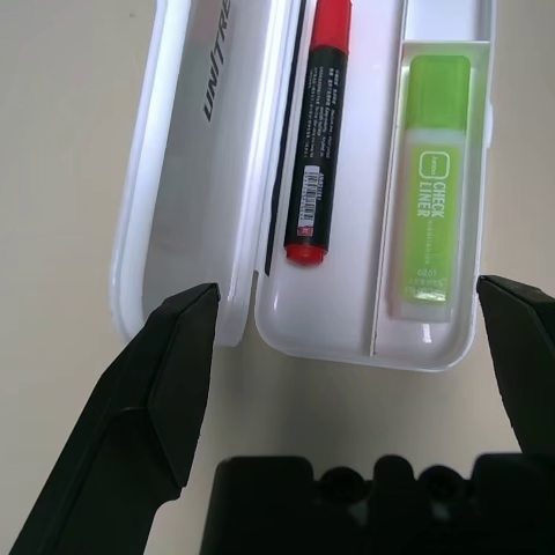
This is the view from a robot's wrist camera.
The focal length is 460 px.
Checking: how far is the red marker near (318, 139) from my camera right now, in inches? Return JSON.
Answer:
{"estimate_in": 7.5}
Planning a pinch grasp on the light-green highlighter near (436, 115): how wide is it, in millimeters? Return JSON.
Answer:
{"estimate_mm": 25}
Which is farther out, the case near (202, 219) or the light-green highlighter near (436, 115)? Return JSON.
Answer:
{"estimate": "light-green highlighter"}
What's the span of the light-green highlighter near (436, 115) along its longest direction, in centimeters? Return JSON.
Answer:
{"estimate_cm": 11.3}
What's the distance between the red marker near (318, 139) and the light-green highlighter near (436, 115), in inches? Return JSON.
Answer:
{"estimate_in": 2.0}
